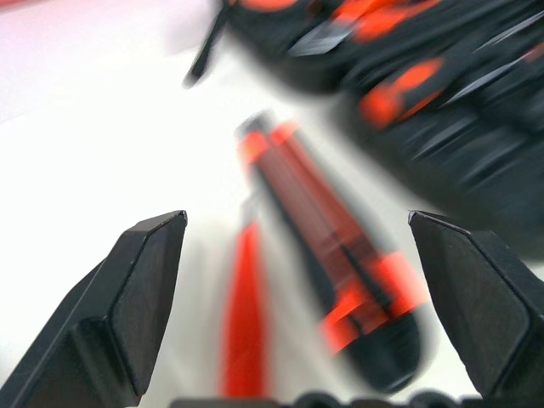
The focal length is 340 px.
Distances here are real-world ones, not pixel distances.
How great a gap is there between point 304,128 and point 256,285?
0.312 ft

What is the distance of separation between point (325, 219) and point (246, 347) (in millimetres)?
58

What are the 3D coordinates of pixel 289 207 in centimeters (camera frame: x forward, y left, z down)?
(15.0, -0.7, 0.1)

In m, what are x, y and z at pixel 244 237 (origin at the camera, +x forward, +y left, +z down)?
(0.151, 0.013, 0.015)

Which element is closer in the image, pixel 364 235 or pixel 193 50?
pixel 364 235

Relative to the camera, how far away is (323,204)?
0.146m

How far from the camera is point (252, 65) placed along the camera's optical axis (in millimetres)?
223

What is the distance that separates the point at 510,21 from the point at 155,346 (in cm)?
27.1

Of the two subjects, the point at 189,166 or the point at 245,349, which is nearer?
the point at 245,349

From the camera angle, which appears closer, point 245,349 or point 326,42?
point 245,349

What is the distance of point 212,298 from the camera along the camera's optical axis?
0.440 feet

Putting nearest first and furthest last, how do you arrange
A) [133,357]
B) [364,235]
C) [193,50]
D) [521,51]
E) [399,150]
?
[133,357], [364,235], [399,150], [521,51], [193,50]

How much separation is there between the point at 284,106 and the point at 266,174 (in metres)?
0.056

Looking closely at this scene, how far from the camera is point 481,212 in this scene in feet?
0.467

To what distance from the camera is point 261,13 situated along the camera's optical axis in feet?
0.718

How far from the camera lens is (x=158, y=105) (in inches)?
8.17

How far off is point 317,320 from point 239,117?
123mm

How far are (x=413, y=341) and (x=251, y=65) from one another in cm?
18.7

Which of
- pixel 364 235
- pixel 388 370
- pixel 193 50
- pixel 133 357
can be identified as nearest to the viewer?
pixel 133 357

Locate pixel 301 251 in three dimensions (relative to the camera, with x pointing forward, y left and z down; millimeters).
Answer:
(141, -12, 19)

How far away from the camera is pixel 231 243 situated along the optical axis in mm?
149

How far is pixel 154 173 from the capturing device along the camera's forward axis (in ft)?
0.581

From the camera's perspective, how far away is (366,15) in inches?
8.50
